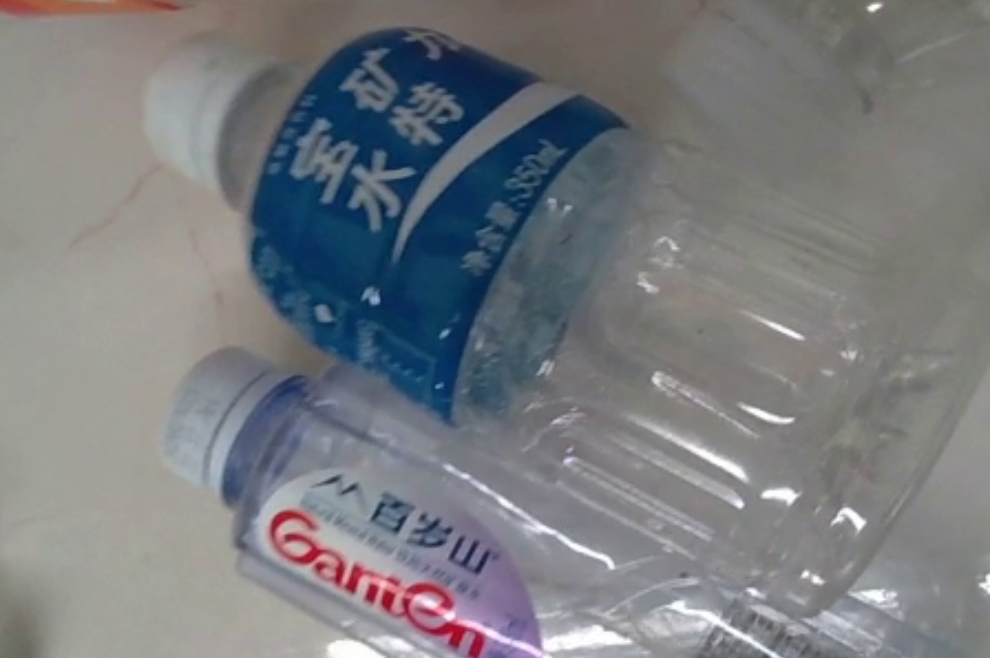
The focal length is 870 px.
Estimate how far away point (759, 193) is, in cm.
18.0
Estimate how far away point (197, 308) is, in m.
0.222
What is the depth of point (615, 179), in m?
0.153
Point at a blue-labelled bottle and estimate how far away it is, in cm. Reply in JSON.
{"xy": [462, 224], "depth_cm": 13.8}
